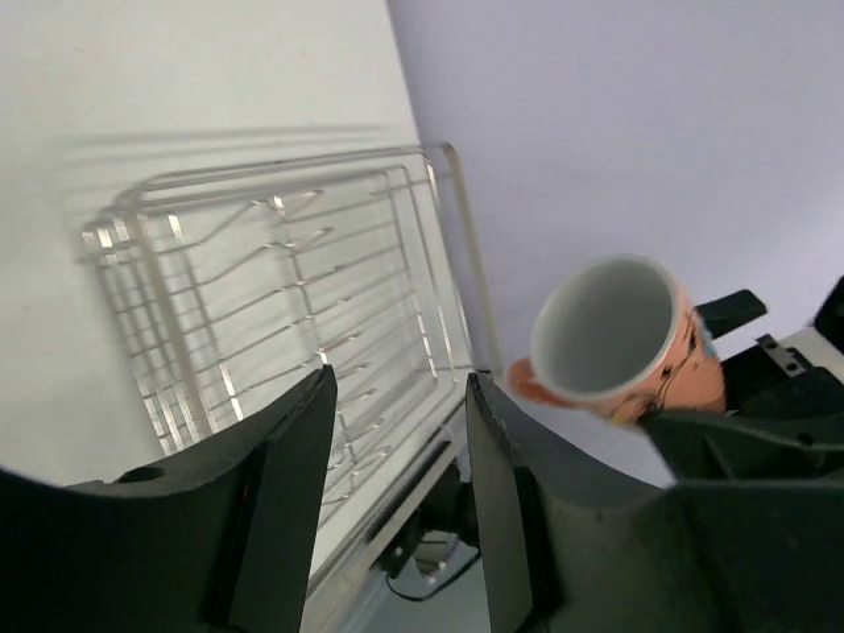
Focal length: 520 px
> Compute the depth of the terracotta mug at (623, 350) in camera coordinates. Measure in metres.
Roughly 0.271 metres
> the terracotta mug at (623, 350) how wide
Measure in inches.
Roughly 3.3 inches
